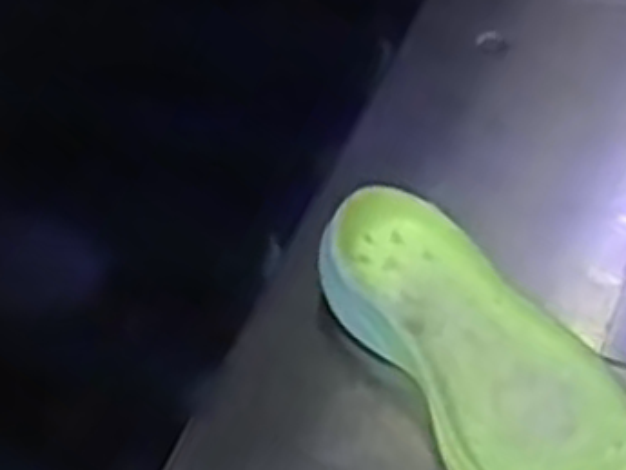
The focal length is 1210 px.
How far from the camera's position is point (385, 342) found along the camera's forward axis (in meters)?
0.62

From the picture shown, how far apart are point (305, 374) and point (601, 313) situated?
161 mm

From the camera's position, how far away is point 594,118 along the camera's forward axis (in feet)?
2.43

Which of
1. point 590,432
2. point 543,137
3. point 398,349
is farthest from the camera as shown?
point 543,137

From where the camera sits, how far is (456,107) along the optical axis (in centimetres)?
76.5

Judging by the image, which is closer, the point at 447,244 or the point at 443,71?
the point at 447,244

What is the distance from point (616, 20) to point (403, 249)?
10.08 inches

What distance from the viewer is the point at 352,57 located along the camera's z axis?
34.98 inches

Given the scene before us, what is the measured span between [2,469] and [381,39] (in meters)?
0.40

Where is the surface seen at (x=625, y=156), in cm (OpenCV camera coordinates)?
(18.5, -4.6, 71.3)

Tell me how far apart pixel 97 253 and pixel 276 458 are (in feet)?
0.71

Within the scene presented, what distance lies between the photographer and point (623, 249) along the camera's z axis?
65.8 cm

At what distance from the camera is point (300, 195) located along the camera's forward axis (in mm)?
811

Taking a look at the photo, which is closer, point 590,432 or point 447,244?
point 590,432

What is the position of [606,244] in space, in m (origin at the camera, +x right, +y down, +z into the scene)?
(0.162, 0.005, 0.664)

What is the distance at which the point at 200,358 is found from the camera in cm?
72.1

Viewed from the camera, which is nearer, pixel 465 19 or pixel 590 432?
pixel 590 432

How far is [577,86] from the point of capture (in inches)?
30.61

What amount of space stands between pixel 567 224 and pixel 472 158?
74 mm

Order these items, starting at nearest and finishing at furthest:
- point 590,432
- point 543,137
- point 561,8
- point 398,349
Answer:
point 590,432, point 398,349, point 543,137, point 561,8

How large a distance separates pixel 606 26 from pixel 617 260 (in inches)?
8.32

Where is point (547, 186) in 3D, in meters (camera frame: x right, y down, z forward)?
(0.135, -0.028, 0.696)

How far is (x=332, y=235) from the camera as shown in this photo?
2.135ft
